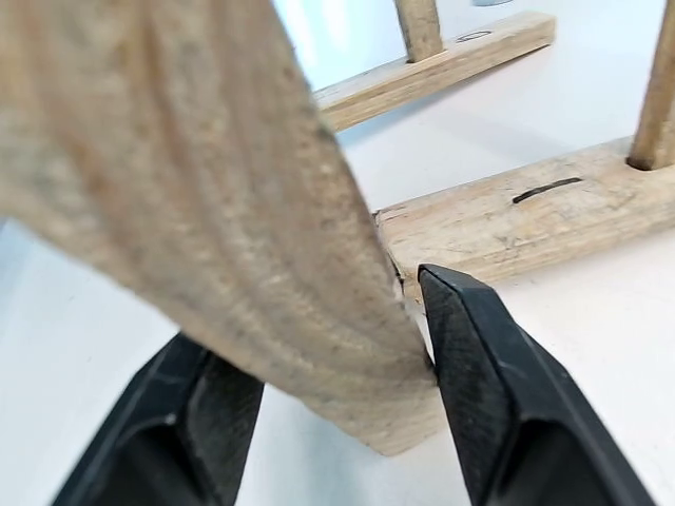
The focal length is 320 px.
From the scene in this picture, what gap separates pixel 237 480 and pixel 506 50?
31.2 cm

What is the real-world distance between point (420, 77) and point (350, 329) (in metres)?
0.236

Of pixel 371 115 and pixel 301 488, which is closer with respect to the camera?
pixel 301 488

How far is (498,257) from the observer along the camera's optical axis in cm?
11.4

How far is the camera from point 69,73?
39mm

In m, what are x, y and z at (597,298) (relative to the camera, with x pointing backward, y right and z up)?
(-0.115, 0.091, -0.013)

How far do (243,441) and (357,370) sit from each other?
0.092 ft

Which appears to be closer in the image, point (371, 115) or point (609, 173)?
point (609, 173)

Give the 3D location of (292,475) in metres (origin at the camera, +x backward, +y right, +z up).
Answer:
(-0.102, -0.016, -0.068)

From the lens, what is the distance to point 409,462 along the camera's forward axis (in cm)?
9.8

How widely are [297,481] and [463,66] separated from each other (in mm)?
280

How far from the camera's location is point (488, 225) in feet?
0.400

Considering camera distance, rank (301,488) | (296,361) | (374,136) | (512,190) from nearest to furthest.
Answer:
(296,361) < (301,488) < (512,190) < (374,136)

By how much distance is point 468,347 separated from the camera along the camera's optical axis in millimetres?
61

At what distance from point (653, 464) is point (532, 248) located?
0.069 m

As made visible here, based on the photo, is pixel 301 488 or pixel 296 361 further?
pixel 301 488

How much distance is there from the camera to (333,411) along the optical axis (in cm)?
7.2

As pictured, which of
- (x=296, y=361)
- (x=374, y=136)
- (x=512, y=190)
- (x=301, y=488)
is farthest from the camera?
(x=374, y=136)

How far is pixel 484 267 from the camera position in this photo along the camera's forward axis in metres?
0.116

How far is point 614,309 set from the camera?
4.38 inches

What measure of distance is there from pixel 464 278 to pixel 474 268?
0.044m

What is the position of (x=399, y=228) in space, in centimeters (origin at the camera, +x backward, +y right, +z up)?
(-13.5, 2.3, 1.5)

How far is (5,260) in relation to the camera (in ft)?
0.891
